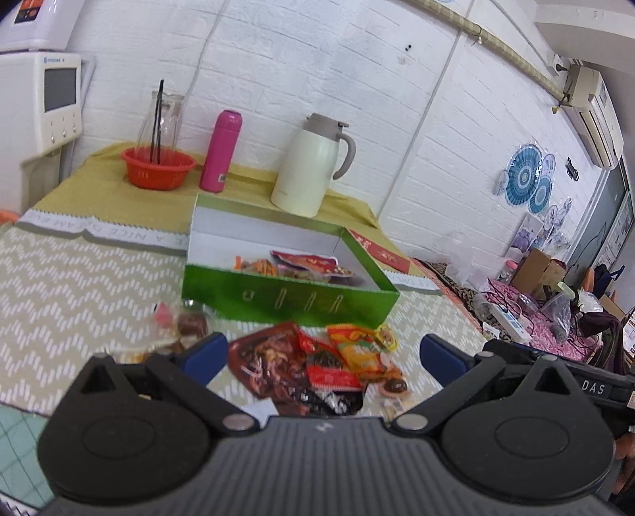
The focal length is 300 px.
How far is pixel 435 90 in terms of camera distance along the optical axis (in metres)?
0.777

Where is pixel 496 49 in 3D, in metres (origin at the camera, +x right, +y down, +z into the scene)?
(0.594, -0.750, 0.701)

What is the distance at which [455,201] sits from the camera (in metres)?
1.045

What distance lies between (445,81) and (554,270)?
1.186 metres

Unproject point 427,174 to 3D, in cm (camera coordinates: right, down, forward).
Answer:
(34.3, -30.6, 94.0)

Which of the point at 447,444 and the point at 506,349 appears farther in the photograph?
the point at 506,349

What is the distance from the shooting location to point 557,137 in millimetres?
1056

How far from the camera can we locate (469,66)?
2.470ft

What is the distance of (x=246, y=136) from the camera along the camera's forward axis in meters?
0.696

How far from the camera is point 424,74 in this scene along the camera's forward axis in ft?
2.430

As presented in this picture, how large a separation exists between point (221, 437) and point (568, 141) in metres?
1.832

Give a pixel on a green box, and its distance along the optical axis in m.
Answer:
[290,296], 0.329 m

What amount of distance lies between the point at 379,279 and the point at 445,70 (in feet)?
2.515

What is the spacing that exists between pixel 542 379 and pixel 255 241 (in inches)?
18.97

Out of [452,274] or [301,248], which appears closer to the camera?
[301,248]

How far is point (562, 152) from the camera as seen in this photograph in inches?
44.21

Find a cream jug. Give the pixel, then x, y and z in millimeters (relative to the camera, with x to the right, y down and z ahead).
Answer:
(314,167), at (-31, -232, 684)

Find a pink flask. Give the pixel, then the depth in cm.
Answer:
(220, 151), 61.5 cm

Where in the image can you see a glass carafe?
[169,129]

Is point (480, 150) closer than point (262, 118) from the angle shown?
No

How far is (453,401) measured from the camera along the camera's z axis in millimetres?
67
